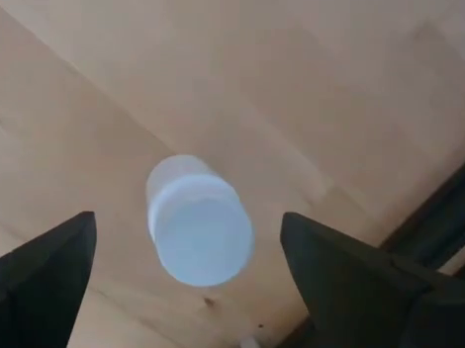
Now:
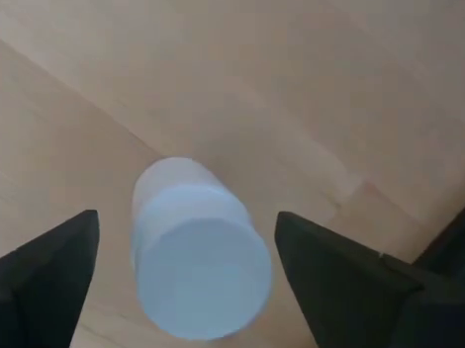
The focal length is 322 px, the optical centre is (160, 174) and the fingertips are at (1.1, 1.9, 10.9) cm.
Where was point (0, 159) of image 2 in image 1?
[39, 146]
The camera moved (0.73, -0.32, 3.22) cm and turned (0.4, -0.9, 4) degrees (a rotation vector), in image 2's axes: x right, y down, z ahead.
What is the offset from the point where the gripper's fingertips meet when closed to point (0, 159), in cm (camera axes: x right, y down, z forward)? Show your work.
Match in image 1: (39, 146)
Lens distortion: small
Without the rotation = (39, 146) rotated by (-0.4, 0.9, -4) degrees = (43, 157)
Parallax in x = 43 - 0 = 43 px
Pixels from centre = 43 - 160 = -117 px
Depth = (focal length × move right - pixels from centre × move ahead) / parallax = (322 × 0.73 - (-117) × 3.22) / 43 = (235.06 - (-376.74)) / 43 = 611.8 / 43 = 14.2 cm
Right of the camera = (x - centre x) × depth / focal length = (0 - 160) × 14.2 / 322 = -7.1 cm
Down from the camera = (y - centre y) × depth / focal length = (159 - 174) × 14.2 / 322 = -0.7 cm
From the fingertips = (right, down, depth) - fingertips = (-7.1, -0.7, 14.2) - (1.1, 1.9, 10.9) = (-8.2, -2.6, 3.3) cm
Would the fingertips close on that exact spot? no
